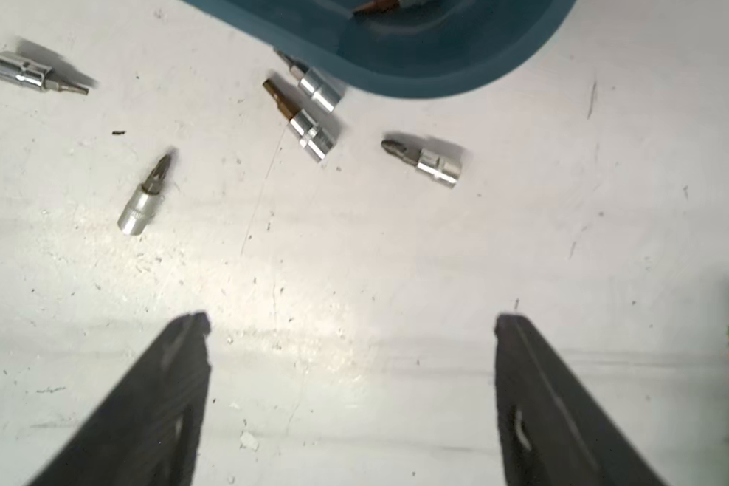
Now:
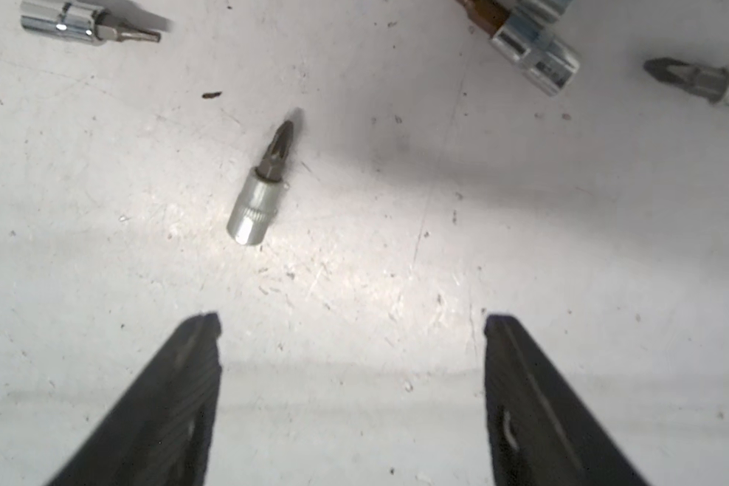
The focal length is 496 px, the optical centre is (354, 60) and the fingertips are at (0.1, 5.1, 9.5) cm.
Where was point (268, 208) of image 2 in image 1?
[148, 211]
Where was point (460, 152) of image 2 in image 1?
[275, 185]
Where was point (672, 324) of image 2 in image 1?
[392, 303]
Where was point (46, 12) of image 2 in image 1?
[11, 67]
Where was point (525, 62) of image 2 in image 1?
[308, 137]
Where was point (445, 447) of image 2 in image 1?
[250, 383]
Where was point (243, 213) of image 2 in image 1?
[130, 214]
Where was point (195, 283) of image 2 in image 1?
[90, 262]
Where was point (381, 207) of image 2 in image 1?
[222, 217]
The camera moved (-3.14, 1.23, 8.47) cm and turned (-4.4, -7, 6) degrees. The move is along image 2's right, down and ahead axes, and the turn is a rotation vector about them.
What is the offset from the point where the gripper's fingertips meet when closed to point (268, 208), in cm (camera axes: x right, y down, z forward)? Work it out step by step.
Match in image 1: (148, 211)
Lens distortion: small, but non-square pixels can throw off triangulation
Depth ≈ 13.6 cm
Right of the camera ≈ -2.4 cm
Down from the camera ≈ 3.8 cm
From the fingertips = (right, down, depth) − fingertips = (-2.4, 3.8, 13.6) − (0.1, 5.1, 9.5) = (-2.5, -1.3, 4.1) cm
Would closing now pinch that exact spot? no
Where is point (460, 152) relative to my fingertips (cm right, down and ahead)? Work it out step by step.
Match in image 1: (275, 185)
Lens distortion: small
With the camera's turn undone = (275, 185) rotated by (4.4, 7, -6) degrees = (348, 148)
Shift in x = 348 − 460 = -112 px
Pixels from centre = 348 − 354 = -6 px
Depth = (focal length × move right − pixels from centre × move ahead) / shift = (496 × (-3.14) − (-6) × 8.47) / (-112) = (-1557.44 − (-50.82)) / (-112) = -1506.62 / (-112) = 13.5 cm
Right of the camera ≈ 2.9 cm
Down from the camera ≈ 2.3 cm
From the fingertips = (right, down, depth) − fingertips = (2.9, 2.3, 13.5) − (0.1, 5.1, 9.5) = (2.8, -2.8, 4.0) cm
Would closing now pinch that exact spot? no
